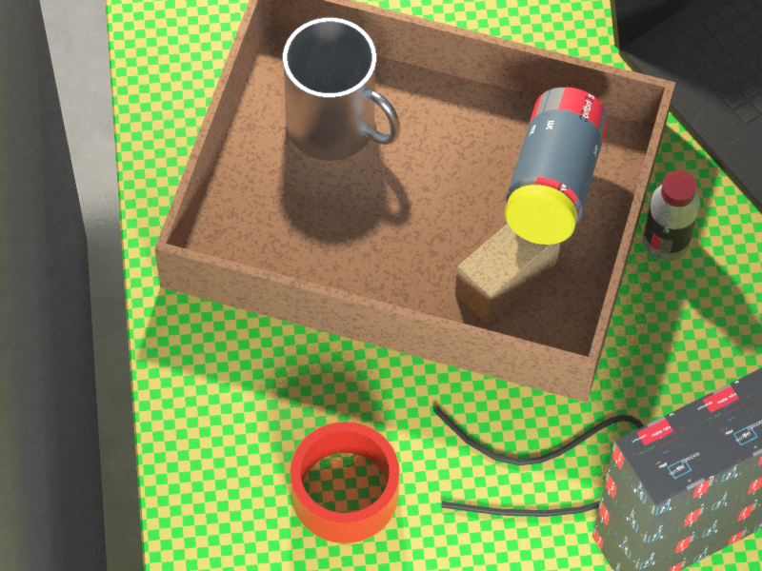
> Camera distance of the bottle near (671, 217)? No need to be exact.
about 2.2 metres
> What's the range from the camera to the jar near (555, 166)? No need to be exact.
about 2.2 metres
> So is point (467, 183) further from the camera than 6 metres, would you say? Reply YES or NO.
NO
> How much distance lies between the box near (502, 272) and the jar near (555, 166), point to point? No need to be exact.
about 0.1 metres
